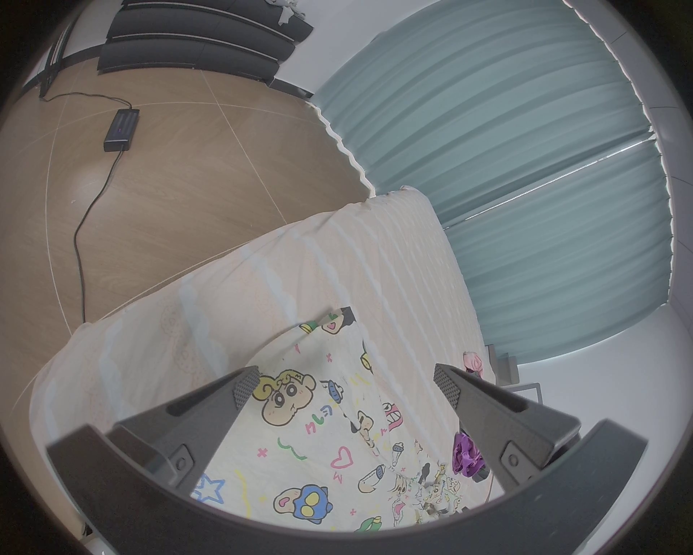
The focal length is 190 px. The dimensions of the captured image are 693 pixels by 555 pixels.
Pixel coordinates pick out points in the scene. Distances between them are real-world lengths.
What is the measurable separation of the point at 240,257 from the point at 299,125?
140.5 cm

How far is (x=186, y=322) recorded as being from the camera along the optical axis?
110 mm

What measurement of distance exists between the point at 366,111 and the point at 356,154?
38.1cm

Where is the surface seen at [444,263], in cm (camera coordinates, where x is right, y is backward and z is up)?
(42.8, -75.7, 5.7)

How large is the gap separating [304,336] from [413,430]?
0.892 feet

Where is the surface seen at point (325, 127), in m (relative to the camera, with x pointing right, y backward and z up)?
(-0.180, -1.388, 1.328)

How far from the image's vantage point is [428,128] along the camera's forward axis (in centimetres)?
108.9

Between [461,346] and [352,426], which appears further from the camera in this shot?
[461,346]

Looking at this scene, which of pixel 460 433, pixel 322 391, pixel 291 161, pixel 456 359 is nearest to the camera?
pixel 322 391

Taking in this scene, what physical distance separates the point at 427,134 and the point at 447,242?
85.4cm

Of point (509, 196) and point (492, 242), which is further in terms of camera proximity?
point (492, 242)

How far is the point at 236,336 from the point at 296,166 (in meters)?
1.053

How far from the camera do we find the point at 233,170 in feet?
2.042

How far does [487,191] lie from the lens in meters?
1.088

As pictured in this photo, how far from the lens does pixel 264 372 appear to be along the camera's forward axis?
0.392 feet

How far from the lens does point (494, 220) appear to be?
1.123 meters

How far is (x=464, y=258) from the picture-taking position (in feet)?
4.469

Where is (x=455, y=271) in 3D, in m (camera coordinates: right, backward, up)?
(0.588, -0.923, 0.030)

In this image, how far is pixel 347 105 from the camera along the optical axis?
1.250m

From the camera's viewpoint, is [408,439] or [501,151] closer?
[408,439]

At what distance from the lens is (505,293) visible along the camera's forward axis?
4.266 ft

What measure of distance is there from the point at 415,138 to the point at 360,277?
146.9 centimetres

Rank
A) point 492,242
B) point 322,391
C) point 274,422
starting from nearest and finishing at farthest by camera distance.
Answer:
point 274,422 < point 322,391 < point 492,242
